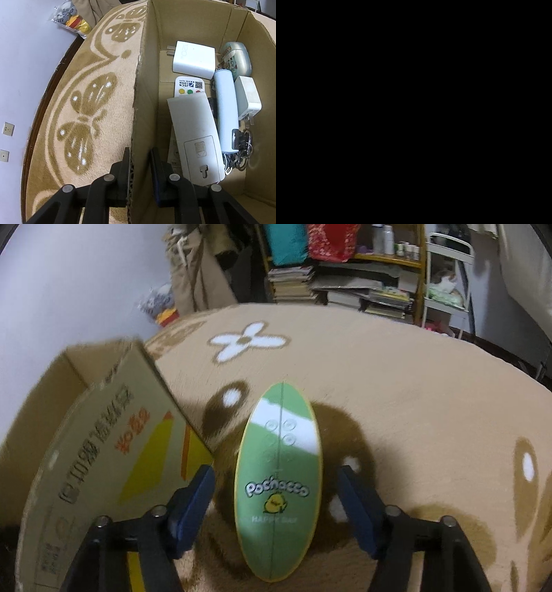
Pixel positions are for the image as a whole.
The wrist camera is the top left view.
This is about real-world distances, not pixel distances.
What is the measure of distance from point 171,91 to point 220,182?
0.469 feet

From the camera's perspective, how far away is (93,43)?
0.325 m

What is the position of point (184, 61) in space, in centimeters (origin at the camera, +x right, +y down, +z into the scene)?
(6.3, -7.0, 17.1)

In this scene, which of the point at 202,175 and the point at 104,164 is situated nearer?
the point at 202,175

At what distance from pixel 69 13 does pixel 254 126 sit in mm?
1130

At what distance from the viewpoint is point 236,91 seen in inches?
5.57

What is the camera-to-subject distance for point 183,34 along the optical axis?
0.579 feet

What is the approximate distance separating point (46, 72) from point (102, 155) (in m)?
0.997

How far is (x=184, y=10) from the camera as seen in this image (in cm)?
13.5

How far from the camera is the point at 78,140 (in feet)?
0.731

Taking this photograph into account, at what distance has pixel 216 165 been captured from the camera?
119mm

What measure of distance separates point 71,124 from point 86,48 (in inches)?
8.45

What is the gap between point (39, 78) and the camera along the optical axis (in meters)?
0.808

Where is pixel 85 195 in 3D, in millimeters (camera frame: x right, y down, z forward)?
(-31, 48, 64)

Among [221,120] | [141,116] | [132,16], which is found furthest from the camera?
[132,16]

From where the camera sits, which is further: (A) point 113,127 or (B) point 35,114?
(B) point 35,114

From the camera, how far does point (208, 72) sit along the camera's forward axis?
0.165 metres
